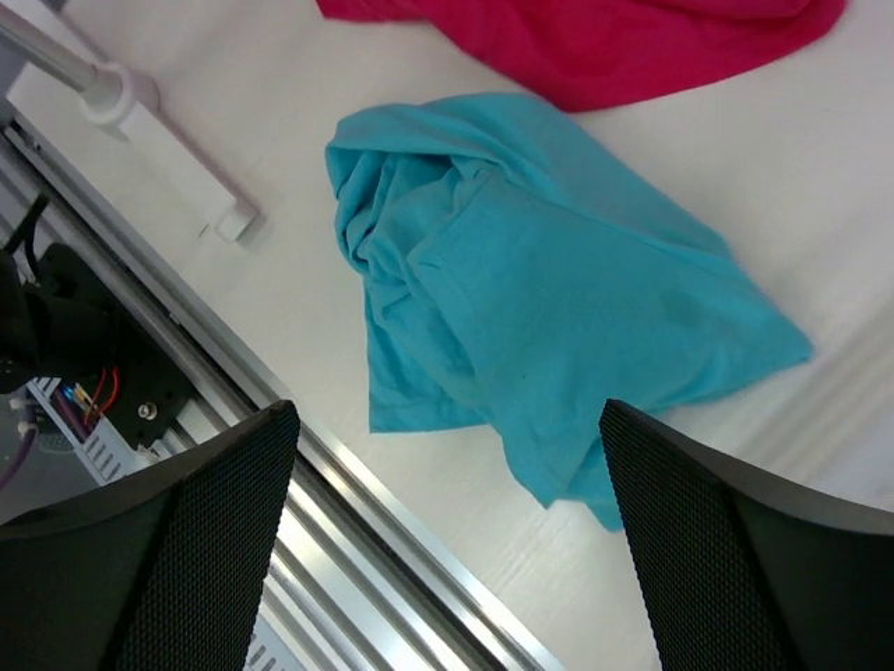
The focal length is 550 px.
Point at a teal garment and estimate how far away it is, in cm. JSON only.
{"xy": [541, 287], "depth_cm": 27.6}
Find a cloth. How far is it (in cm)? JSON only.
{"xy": [591, 55], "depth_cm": 34.1}
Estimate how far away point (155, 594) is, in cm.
8.0
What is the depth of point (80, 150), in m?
0.482
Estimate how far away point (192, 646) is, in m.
0.091
